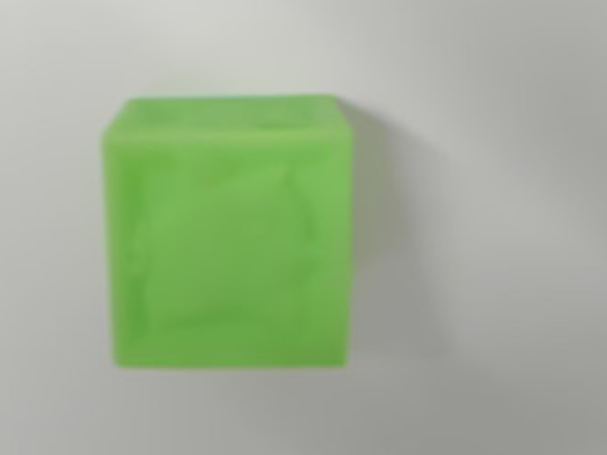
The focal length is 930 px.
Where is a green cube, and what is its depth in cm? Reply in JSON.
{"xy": [226, 189], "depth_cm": 20.6}
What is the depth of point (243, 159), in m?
0.204
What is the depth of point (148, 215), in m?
0.207
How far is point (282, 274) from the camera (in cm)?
21.1
